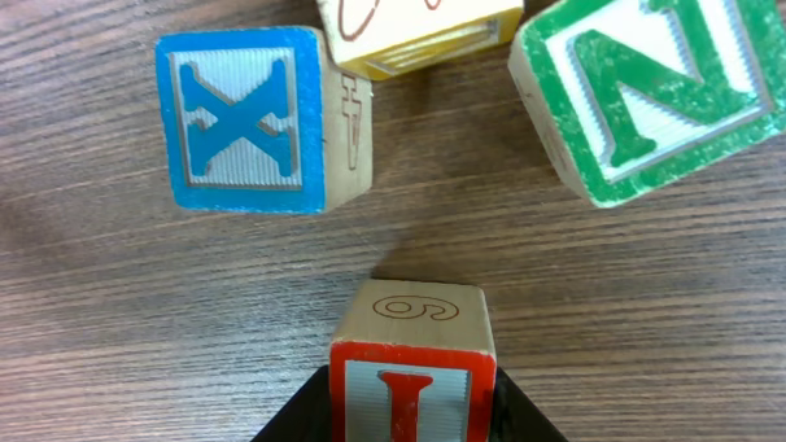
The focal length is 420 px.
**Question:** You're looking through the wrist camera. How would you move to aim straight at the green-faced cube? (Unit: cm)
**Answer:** right: 3.4 cm; up: 6.6 cm

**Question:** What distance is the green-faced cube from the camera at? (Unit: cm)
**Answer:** 5.8 cm

